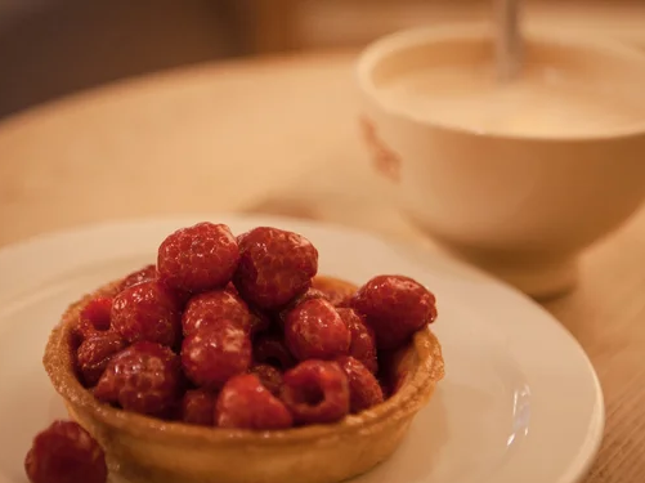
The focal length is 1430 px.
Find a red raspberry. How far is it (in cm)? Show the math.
Pixel: (143, 380)
Opposite edges: (98, 383), (182, 378)
Size in pixels = √((182 - 98)² + (383 - 378)²) = 84 px
Real size ≈ 2.2 cm
Distance = focal length · real size / size in pixels = 1430 · 2.2 / 84 = 37.5 cm
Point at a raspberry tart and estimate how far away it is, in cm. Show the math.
Pixel: (245, 366)
Opposite edges: (48, 366), (442, 366)
Size in pixels = 442 - 48 = 394 px
Real size ≈ 10.7 cm
Distance = focal length · real size / size in pixels = 1430 · 10.7 / 394 = 38.8 cm
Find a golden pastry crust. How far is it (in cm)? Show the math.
Pixel: (236, 445)
Opposite edges: (70, 414), (402, 433)
Size in pixels = √((402 - 70)² + (433 - 414)²) = 333 px
Real size ≈ 8.8 cm
Distance = focal length · real size / size in pixels = 1430 · 8.8 / 333 = 37.8 cm
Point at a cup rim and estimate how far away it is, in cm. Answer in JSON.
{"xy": [549, 39], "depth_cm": 55.0}
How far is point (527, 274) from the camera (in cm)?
50.0
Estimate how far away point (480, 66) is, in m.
0.556
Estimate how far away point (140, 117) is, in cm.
64.0
